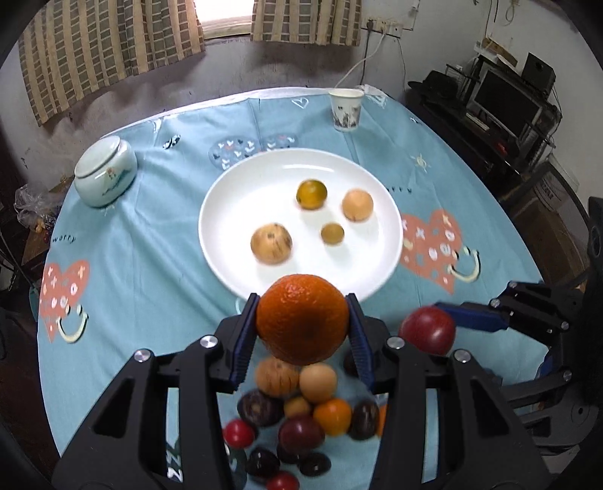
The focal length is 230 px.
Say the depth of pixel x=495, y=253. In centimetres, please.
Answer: 29.8
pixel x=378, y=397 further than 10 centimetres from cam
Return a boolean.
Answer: True
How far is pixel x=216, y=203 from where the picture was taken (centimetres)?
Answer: 28.6
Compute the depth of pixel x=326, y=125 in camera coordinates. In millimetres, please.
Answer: 447
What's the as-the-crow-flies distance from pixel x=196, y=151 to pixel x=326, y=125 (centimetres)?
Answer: 26.9
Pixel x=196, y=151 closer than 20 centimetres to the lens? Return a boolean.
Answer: False
